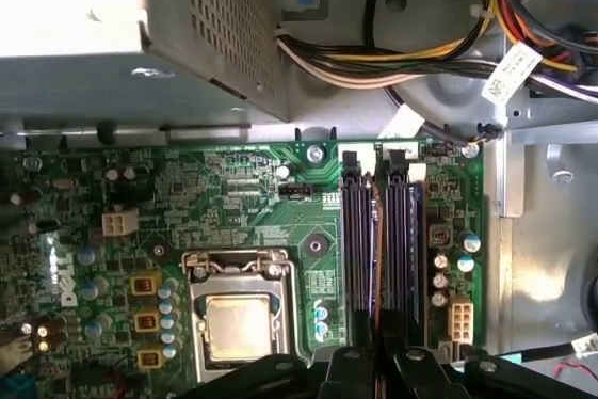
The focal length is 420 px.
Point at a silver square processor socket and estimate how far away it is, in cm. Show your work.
Position in the image: (238, 333)
Opposite edges: (237, 294), (239, 359)
Apparent size = √((239 − 237)² + (359 − 294)²) = 65 px
Physical size ≈ 3.3 cm
Depth = focal length × physical size ÷ apparent size = 420 × 3.3 ÷ 65 = 21.3 cm
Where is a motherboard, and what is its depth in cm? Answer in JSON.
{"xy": [162, 267], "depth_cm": 20.2}
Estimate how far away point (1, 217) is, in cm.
19.4
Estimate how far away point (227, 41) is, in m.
0.095
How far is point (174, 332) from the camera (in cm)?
20.3
